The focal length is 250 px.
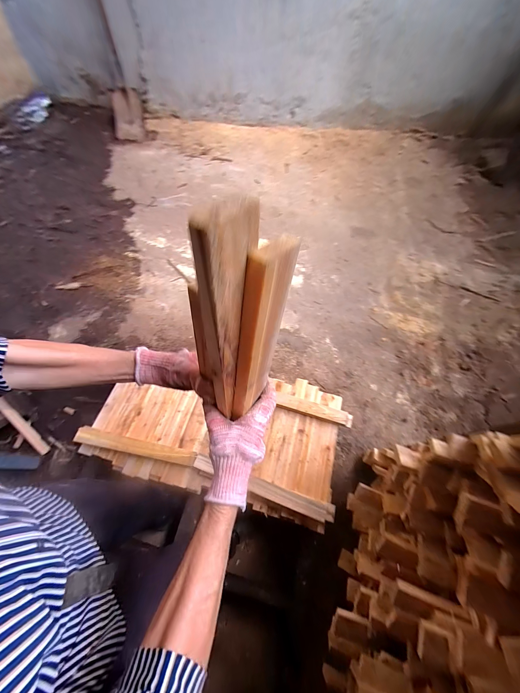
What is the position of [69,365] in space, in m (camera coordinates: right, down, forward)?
(-0.260, 0.026, 0.346)

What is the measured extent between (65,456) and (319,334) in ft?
4.578

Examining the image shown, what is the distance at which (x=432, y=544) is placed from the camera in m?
0.645

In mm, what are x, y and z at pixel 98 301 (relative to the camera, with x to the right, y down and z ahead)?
(-1003, -276, 1576)

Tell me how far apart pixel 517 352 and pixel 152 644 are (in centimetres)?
198.1

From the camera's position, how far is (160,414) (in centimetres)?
108.9

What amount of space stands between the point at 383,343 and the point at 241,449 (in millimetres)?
1337

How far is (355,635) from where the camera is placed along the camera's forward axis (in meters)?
0.652

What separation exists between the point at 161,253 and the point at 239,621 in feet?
6.225

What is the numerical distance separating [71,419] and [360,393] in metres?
1.465

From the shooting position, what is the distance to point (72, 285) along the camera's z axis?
163.5cm

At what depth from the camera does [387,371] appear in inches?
54.00

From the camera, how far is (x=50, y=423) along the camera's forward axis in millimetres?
1244

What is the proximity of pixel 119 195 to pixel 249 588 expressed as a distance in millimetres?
2792

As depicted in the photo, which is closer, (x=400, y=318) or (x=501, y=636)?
(x=501, y=636)

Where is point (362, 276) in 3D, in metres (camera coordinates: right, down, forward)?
(0.658, -0.447, 1.628)

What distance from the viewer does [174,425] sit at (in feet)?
3.511

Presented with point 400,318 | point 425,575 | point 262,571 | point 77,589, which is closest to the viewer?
point 77,589

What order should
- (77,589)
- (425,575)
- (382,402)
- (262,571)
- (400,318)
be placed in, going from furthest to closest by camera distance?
(400,318)
(382,402)
(262,571)
(425,575)
(77,589)

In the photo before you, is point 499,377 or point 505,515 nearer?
point 505,515

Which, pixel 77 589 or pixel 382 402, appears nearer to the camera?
pixel 77 589

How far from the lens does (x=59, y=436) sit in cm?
122.4

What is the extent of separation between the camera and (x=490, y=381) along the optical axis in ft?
4.445
